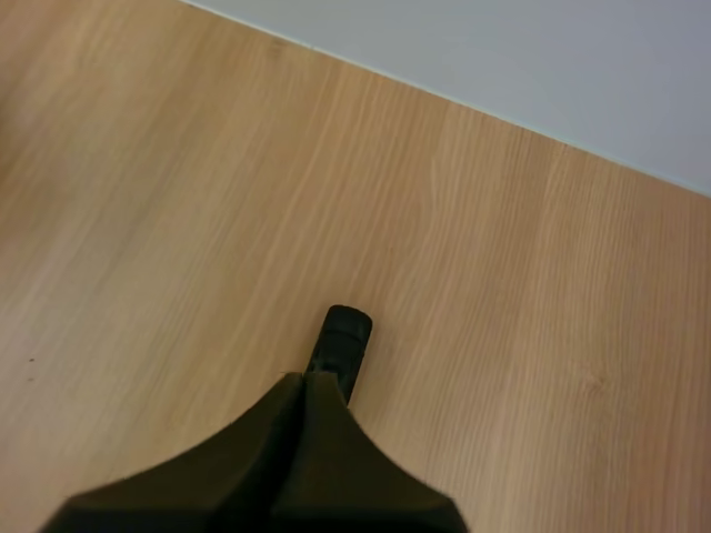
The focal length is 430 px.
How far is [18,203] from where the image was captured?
25.3 centimetres

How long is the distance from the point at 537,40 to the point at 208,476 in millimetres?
282

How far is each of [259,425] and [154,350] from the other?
0.186 meters

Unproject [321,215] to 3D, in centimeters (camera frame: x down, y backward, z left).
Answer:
(-3.5, -27.6, 2.3)

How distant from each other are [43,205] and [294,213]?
5.86 inches

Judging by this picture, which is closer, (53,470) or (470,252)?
(53,470)

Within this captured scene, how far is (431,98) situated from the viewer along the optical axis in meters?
0.313

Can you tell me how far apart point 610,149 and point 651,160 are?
3.0 centimetres

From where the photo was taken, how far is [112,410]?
0.750 ft

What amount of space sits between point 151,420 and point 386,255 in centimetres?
16.3

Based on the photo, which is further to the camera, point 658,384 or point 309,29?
point 309,29

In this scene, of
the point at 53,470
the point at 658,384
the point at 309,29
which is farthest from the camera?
the point at 309,29

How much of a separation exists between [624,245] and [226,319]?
0.895ft

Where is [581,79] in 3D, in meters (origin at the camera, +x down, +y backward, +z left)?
(-0.119, -0.264, -0.138)

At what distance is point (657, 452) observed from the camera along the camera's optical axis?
0.262 metres

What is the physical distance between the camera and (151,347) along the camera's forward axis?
0.240 meters

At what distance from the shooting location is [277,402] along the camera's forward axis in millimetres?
93

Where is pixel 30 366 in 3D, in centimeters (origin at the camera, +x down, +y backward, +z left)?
(5.2, -22.9, 17.6)

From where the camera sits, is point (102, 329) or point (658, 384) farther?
point (658, 384)

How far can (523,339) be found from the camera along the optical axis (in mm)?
271

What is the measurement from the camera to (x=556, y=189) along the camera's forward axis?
0.306m

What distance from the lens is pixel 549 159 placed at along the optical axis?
0.312 meters

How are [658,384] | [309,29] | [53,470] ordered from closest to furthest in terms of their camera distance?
[53,470]
[658,384]
[309,29]
